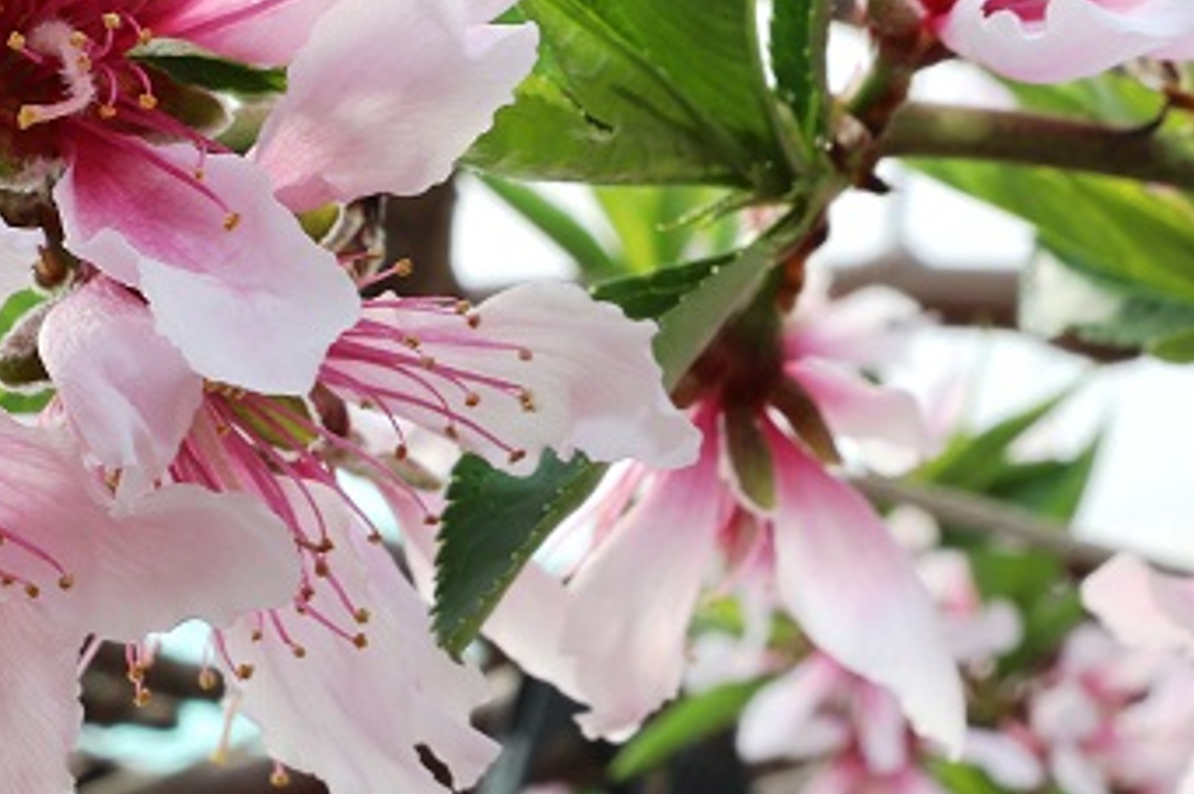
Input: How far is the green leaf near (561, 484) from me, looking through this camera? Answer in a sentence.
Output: The green leaf near (561, 484) is at a depth of 12.6 cm.
